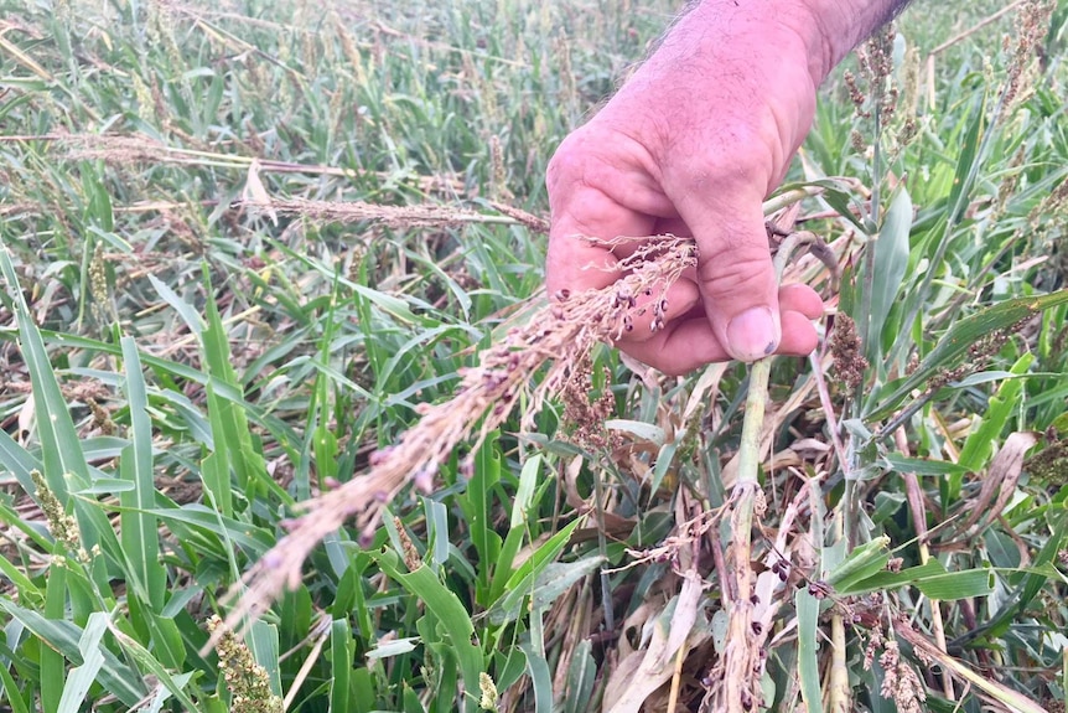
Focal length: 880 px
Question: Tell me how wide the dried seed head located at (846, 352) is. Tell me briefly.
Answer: Maybe 1.7 centimeters.

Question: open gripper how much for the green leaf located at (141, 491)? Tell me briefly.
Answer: The green leaf located at (141, 491): about 2.0 centimeters.

